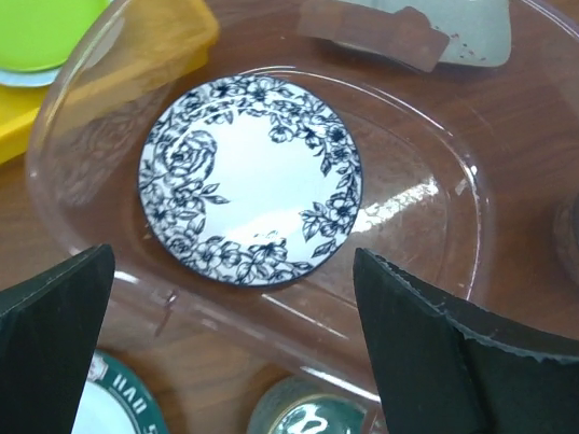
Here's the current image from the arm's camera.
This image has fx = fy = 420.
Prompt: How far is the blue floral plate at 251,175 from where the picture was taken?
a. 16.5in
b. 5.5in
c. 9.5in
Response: a

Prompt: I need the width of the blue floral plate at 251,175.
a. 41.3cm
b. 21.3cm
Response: b

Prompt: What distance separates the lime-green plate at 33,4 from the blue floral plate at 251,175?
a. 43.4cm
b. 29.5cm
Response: b

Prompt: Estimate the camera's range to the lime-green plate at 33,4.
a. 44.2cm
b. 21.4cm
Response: a

